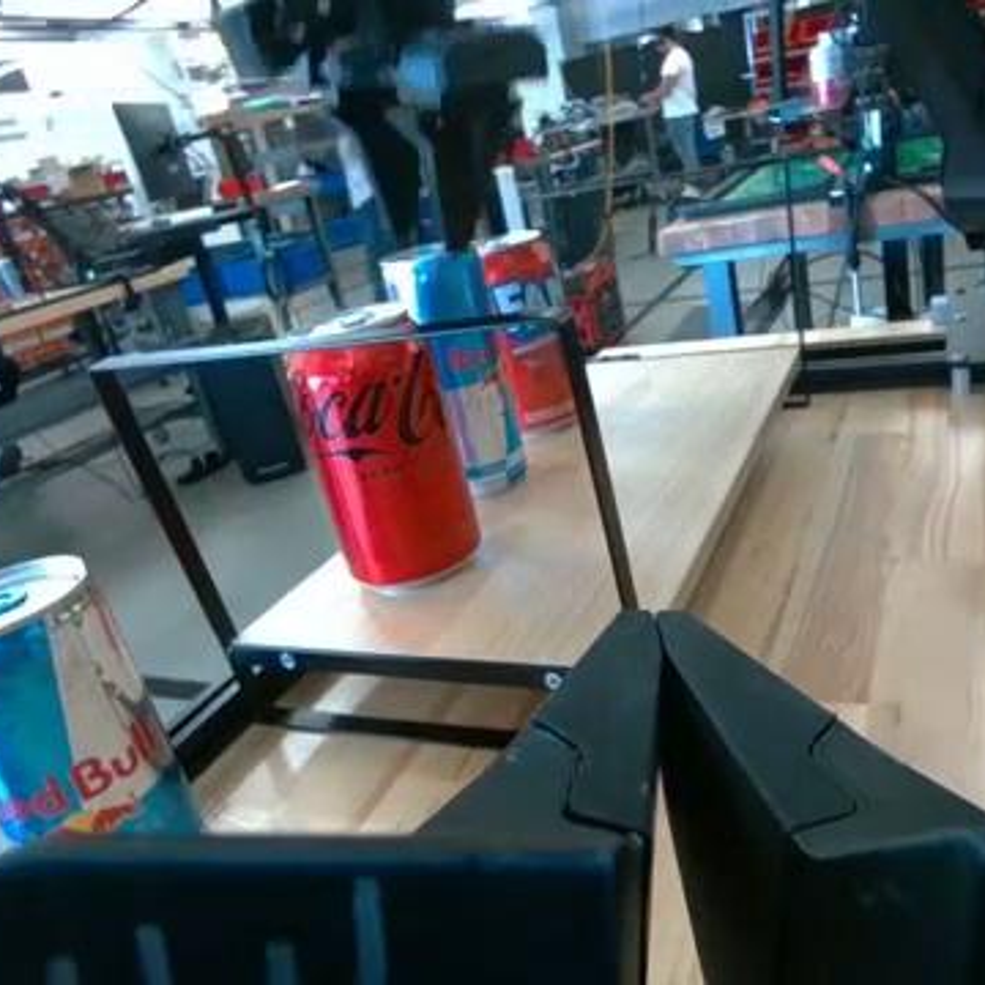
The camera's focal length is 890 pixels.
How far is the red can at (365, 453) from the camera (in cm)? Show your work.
Real span ≈ 5.9 cm
Edges: (317, 467), (446, 430)
Span in the image = √((446 − 317)² + (467 − 430)²) = 134 px
Depth = focal length × real span / span in the image = 890 × 5.9 / 134 = 39.2 cm
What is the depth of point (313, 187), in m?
4.555
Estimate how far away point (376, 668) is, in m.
0.370
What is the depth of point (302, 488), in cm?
332.3
